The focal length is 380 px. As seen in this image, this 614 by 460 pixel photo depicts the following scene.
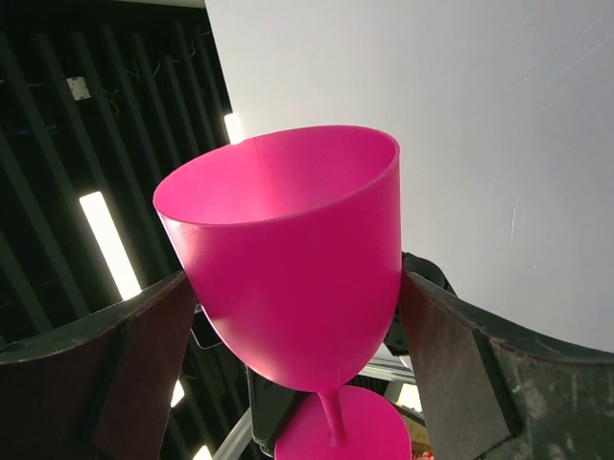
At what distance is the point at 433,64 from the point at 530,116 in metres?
0.15

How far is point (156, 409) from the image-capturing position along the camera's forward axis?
11.1 centimetres

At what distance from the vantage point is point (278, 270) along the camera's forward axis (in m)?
0.10

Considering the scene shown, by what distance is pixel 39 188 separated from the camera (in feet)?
5.54

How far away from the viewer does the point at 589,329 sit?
61.4cm

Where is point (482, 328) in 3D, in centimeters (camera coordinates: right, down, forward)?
(4.2, 2.2, 8.8)

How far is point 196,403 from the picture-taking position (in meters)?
2.29

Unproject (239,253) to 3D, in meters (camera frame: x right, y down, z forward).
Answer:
(-0.016, 0.005, 0.098)

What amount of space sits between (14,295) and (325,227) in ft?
6.48

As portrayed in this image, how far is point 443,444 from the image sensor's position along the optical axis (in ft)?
0.34

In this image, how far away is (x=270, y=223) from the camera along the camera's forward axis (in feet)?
0.30

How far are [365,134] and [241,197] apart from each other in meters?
0.06

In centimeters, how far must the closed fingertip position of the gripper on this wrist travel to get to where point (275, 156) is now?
5.4

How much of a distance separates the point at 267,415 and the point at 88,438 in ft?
0.51

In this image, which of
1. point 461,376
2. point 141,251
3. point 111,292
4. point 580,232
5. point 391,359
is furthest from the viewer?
point 141,251

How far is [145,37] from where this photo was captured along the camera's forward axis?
202.2 centimetres

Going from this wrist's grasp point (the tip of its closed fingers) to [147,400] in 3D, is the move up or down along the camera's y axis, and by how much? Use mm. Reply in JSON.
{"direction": "down", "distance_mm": 28}

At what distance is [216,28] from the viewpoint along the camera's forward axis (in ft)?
2.20

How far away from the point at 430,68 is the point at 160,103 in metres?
1.84

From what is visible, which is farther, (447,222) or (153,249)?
(153,249)

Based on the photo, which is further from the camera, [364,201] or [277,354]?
[277,354]

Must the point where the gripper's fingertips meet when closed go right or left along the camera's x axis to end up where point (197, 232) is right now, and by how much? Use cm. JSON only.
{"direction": "left", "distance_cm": 2.6}

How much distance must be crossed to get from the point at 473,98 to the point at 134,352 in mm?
569

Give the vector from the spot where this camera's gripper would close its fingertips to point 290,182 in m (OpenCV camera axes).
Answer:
(-0.003, -0.041, 0.017)

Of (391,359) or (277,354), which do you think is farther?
(391,359)

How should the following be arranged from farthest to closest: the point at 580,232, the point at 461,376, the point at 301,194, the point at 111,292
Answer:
the point at 111,292
the point at 580,232
the point at 301,194
the point at 461,376

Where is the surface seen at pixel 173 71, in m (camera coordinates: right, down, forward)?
(-0.719, -0.911, 2.090)
